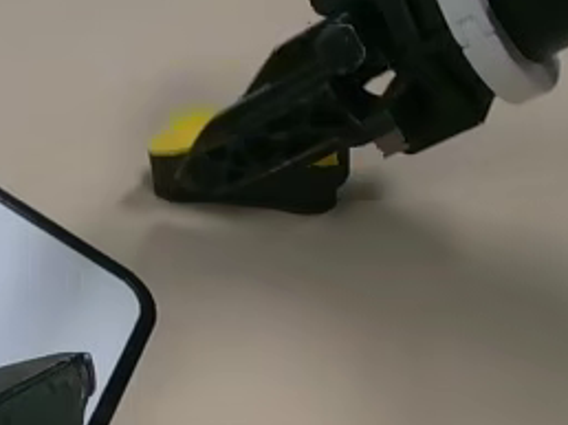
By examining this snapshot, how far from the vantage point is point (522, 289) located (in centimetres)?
28.3

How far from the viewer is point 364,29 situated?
0.26 metres

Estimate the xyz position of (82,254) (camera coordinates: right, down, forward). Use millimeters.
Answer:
(-46, 10, 200)

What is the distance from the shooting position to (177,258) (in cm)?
30.8

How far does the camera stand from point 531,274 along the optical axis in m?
0.29

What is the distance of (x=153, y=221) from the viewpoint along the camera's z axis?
32.9 centimetres

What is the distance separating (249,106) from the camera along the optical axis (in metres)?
0.29

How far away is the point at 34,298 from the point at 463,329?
13.7cm

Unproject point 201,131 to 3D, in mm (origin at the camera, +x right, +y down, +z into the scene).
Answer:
(-29, -28, 317)

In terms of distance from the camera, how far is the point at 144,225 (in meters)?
0.33

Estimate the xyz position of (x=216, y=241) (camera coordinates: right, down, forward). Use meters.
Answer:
(-0.024, 0.011, 0.316)

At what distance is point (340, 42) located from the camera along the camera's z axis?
0.26m

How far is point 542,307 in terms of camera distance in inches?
10.81

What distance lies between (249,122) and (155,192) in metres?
0.07
